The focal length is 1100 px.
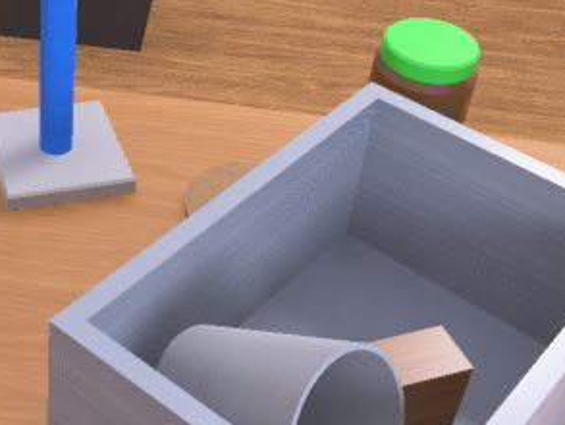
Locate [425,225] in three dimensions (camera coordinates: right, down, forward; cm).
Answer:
(9.3, 0.8, 75.5)

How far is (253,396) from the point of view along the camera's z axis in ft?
1.741

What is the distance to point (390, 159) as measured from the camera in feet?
2.444

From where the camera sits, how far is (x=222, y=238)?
2.068 ft

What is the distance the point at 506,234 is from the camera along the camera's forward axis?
72.1cm

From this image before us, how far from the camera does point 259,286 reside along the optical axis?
0.713m

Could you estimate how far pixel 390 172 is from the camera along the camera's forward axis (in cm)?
75.1

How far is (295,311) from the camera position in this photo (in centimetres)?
73.4

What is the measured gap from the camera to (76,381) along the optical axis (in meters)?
0.549

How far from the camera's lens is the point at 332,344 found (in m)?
0.539
